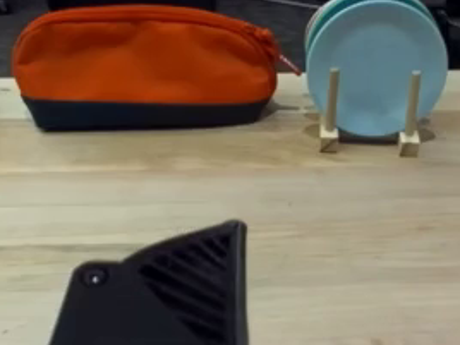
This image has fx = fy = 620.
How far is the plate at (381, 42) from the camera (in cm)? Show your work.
Actual span ≈ 11.4 cm
Edge pixels: (313, 99), (441, 35)
Span in the image = √((441 - 313)² + (99 - 35)²) = 143 px
Distance = focal length · actual span / span in the image = 620 · 11.4 / 143 = 49.4 cm
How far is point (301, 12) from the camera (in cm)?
330.2
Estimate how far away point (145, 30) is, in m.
0.546
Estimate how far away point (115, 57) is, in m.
0.554
